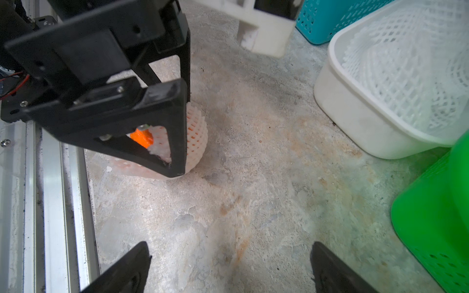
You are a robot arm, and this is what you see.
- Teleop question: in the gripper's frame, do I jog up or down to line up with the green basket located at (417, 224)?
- down
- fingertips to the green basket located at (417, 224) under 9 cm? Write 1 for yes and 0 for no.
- 0
